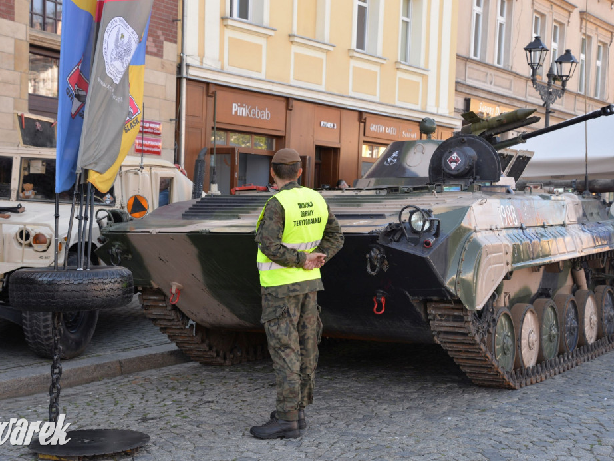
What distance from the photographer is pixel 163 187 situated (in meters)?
8.97

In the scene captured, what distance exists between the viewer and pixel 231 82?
45.0 feet

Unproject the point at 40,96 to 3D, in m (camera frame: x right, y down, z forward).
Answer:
(-3.73, -1.87, 11.57)

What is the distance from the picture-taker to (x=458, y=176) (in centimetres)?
725

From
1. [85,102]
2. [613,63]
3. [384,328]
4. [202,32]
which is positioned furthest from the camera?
[613,63]

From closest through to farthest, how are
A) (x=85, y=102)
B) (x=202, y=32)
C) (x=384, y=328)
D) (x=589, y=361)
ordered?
(x=85, y=102) → (x=384, y=328) → (x=589, y=361) → (x=202, y=32)

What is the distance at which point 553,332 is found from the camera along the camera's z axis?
24.0ft

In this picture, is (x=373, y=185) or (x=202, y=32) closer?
(x=373, y=185)

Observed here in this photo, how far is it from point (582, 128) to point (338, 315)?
788cm

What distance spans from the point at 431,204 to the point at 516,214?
37.8 inches

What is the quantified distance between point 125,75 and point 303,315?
68.7 inches

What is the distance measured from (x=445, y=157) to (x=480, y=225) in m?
1.72

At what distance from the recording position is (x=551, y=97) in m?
13.8

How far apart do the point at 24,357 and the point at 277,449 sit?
10.5ft

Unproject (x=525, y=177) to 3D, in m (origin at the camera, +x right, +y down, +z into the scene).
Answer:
(3.59, -0.87, 13.65)

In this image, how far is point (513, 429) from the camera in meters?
5.13

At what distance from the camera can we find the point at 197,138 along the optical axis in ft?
44.3

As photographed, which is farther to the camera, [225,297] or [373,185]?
[373,185]

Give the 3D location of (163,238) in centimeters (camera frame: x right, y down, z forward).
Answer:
(-103, 6, 598)

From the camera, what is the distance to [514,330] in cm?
651

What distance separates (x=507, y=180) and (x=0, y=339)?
4899 mm

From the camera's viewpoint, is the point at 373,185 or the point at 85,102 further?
the point at 373,185

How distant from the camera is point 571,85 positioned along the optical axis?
24857 millimetres
